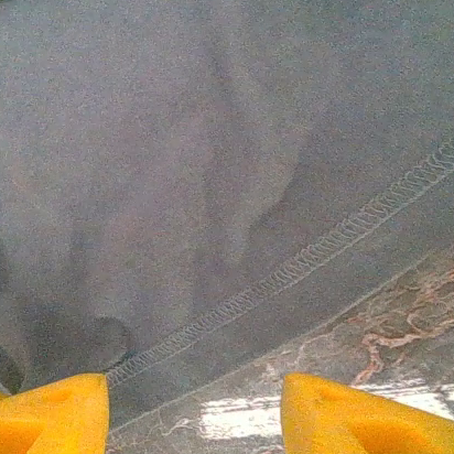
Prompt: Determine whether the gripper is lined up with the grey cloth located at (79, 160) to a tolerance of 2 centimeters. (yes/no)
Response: no

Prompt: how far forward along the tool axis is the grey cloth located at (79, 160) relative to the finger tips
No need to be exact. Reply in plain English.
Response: The approach-axis offset between the TCP and the grey cloth located at (79, 160) is 9 centimeters.

